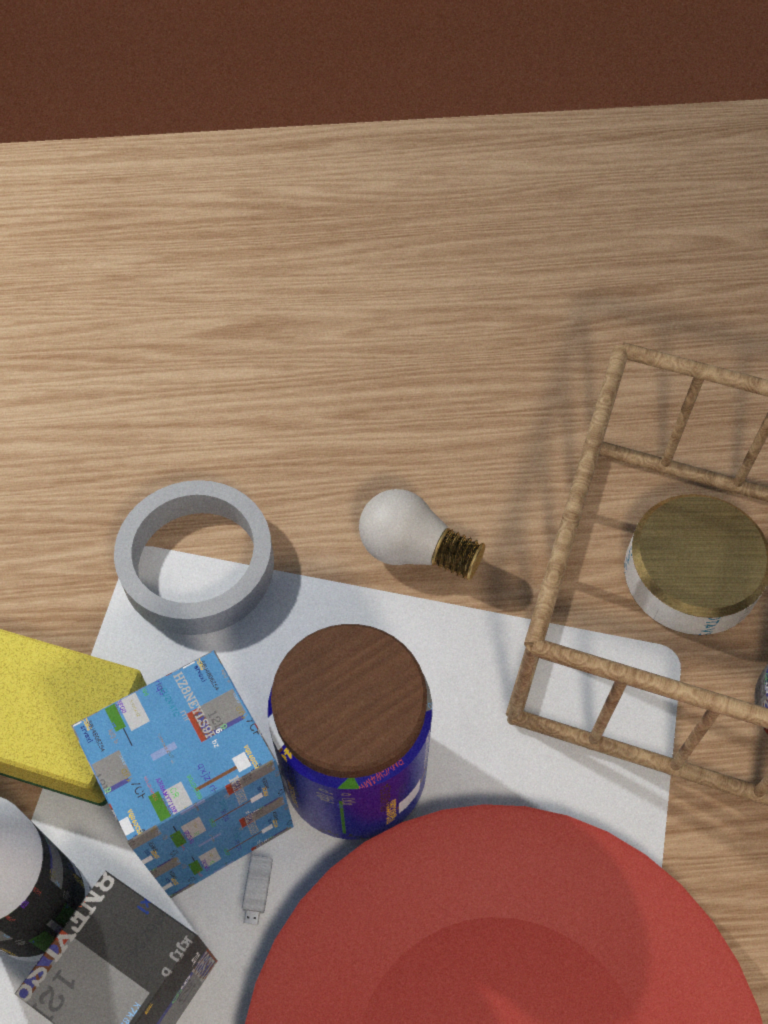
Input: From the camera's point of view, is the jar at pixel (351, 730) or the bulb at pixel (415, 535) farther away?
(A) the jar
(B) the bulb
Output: B
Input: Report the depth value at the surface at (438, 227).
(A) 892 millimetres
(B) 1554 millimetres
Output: A
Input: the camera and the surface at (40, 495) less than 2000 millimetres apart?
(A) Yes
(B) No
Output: A
